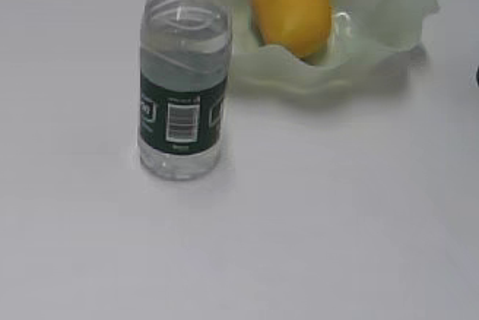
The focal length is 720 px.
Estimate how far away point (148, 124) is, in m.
0.481
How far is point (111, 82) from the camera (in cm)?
58.2
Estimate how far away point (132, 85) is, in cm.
58.0
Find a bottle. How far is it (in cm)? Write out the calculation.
Position in the image: (186, 37)
Opposite edges: (140, 56), (229, 58)
Apparent size = sqrt((229 - 140)^2 + (58 - 56)^2) = 89 px
Physical size ≈ 5.6 cm
Depth = focal length * physical size / apparent size = 720 * 5.6 / 89 = 45.3 cm
